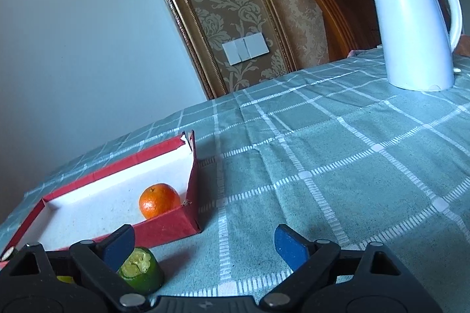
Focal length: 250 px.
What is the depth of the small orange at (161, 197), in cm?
25.6
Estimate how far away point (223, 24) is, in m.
0.796
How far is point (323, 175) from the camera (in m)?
0.219
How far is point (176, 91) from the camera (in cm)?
91.7
